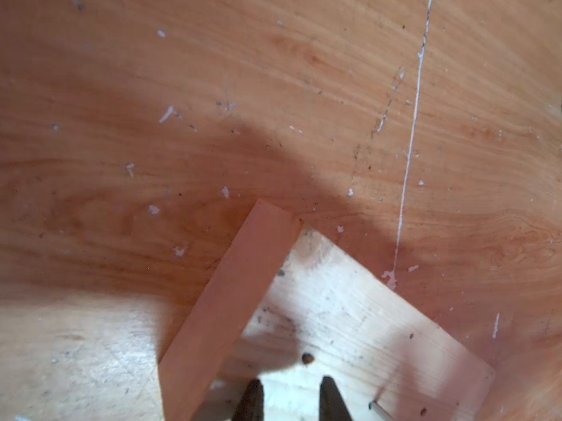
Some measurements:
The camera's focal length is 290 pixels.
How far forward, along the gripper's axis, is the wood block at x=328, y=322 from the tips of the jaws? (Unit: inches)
0.7 in
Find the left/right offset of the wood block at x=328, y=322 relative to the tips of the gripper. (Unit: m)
0.014 m to the right
